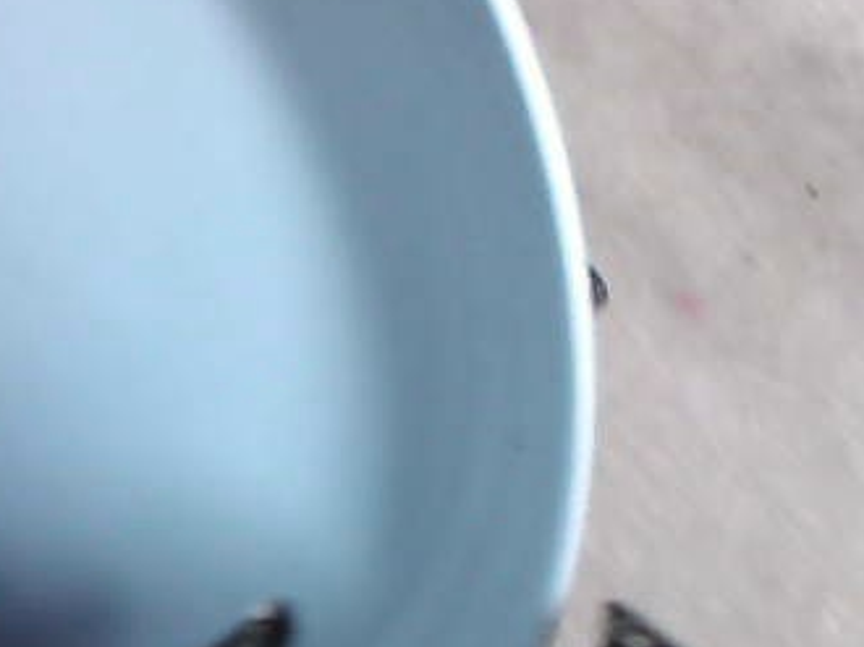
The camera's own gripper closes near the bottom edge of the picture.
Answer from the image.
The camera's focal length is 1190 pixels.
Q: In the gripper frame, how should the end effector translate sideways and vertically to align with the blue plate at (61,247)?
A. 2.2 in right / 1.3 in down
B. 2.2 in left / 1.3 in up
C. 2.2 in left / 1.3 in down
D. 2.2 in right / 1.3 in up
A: B
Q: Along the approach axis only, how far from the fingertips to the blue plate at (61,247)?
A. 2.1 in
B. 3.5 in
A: A
